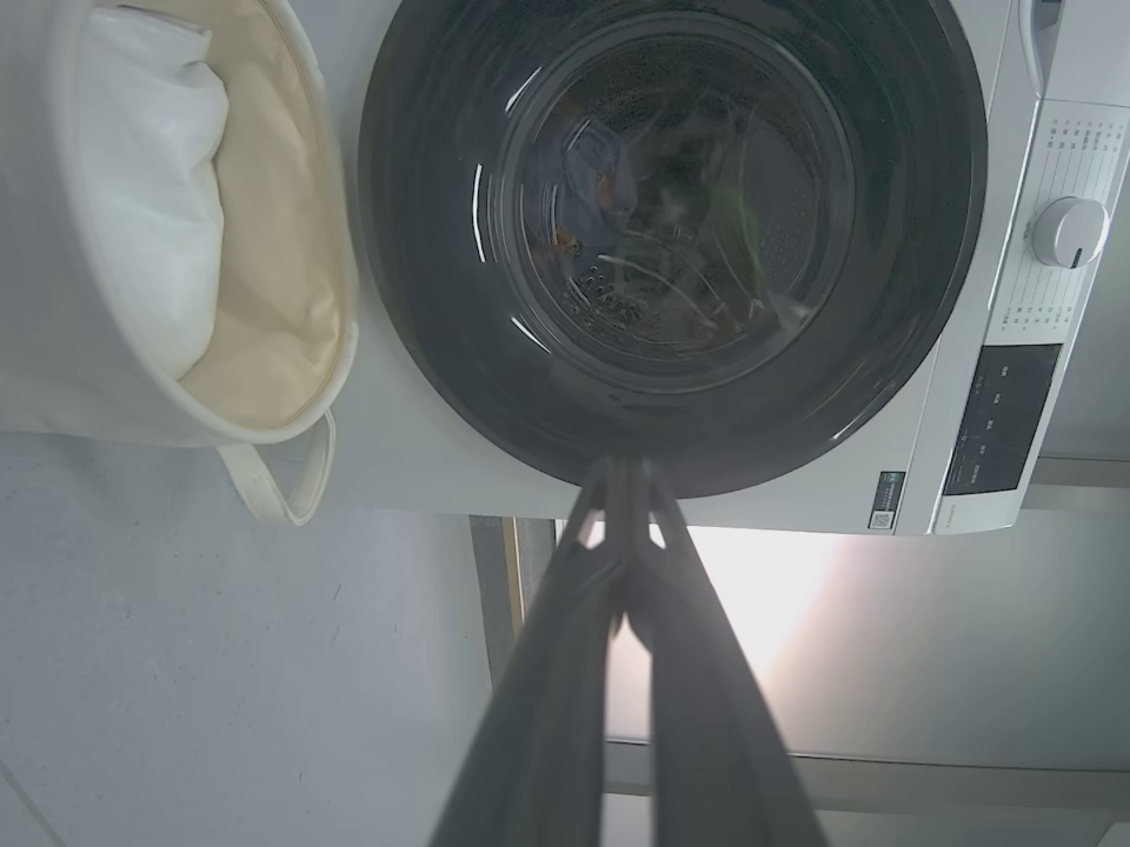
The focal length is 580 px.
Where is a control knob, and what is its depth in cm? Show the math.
Position in the image: (1069, 233)
Edges: (1031, 227), (1104, 237)
Span in the image = √((1104 − 1031)² + (237 − 227)²) = 74 px
Real span ≈ 5.7 cm
Depth = focal length × real span ÷ span in the image = 580 × 5.7 ÷ 74 = 44.7 cm
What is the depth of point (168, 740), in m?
0.574
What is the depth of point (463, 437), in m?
0.580
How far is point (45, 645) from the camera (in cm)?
44.4
